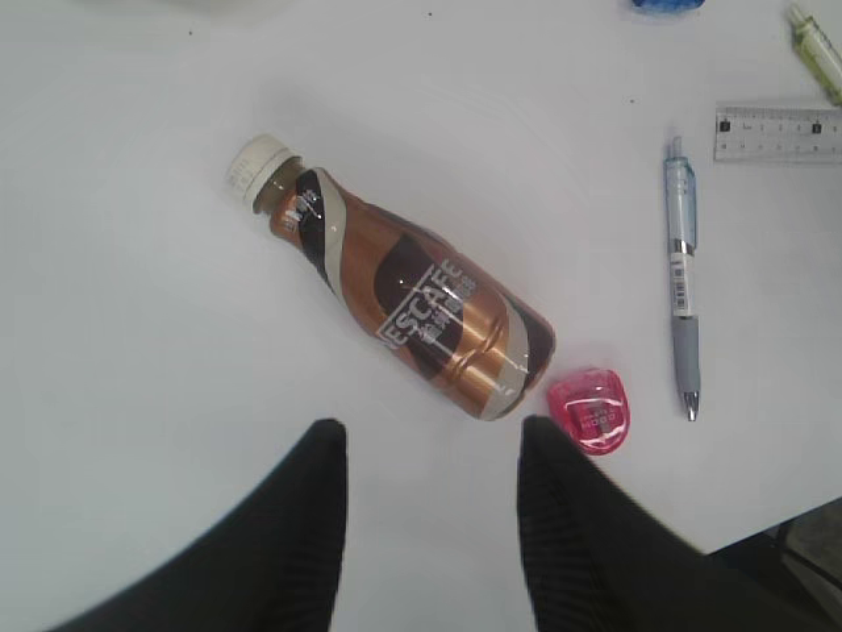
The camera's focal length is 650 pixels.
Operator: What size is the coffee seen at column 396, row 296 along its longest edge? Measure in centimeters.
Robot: 16.5
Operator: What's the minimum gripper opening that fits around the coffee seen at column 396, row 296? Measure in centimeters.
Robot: 5.0
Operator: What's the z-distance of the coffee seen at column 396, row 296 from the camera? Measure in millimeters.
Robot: 278
